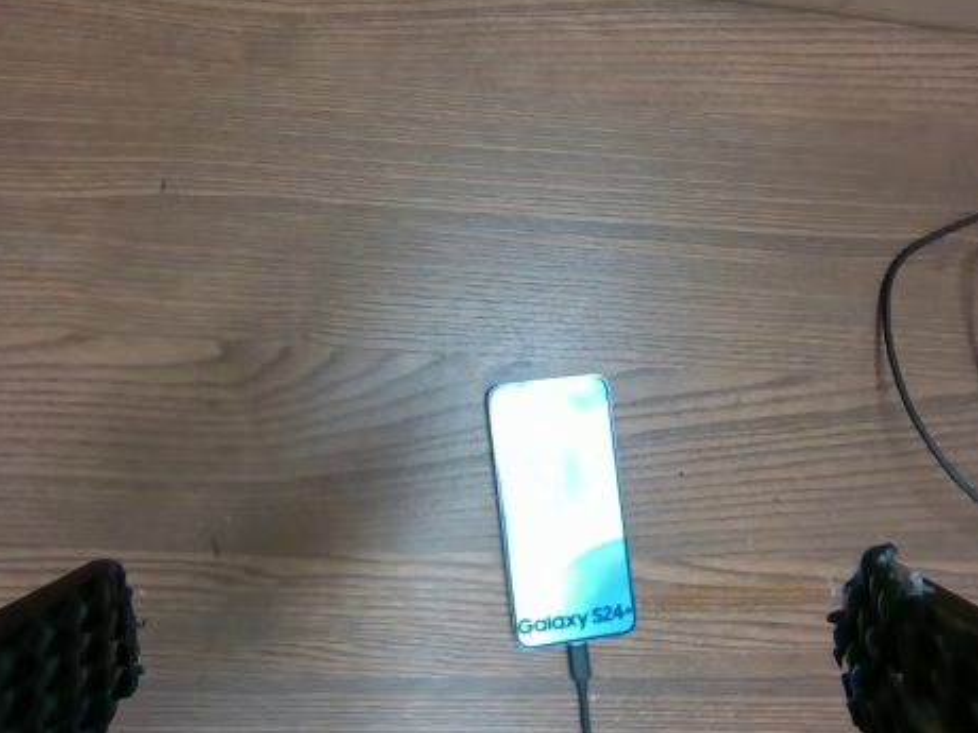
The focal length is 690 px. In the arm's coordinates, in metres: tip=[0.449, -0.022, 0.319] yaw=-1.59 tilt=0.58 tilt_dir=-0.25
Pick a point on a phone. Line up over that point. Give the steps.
Phone: pixel (553, 425)
Spot straight below the gripper: (383, 469)
Error right in the image ≈ 0.102 m
Error up in the image ≈ 0.027 m
Image right, in the arm's axes = (cos(yaw), sin(yaw)) = (cos(-1.59), sin(-1.59)) = (-0.019, -1.000)
Image up, in the arm's axes = (-sin(yaw), cos(yaw)) = (1.000, -0.019)
Move = error right * image right + error up * image up = 0.102 * (-0.019, -1.000) + 0.027 * (1.000, -0.019) = (0.025, -0.103) m
New position = tip + move = (0.449, -0.022) + (0.025, -0.103) = (0.474, -0.125) m
Distance to move = sqrt(0.025^2 + (-0.103)^2) = 0.106 m
Lined up already (within 0.02 m)? 0.106 >= 0.02, so no
